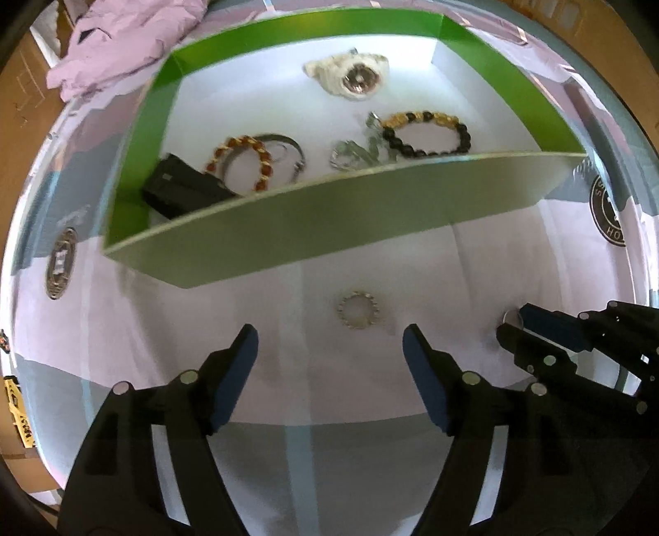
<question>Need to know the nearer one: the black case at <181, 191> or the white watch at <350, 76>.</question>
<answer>Should be the black case.</answer>
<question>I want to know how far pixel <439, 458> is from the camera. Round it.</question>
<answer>The depth is 4 in.</answer>
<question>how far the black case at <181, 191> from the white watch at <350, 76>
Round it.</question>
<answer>Looks like 6 in.</answer>
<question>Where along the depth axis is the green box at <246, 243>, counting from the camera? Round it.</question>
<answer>The depth is 4 in.</answer>
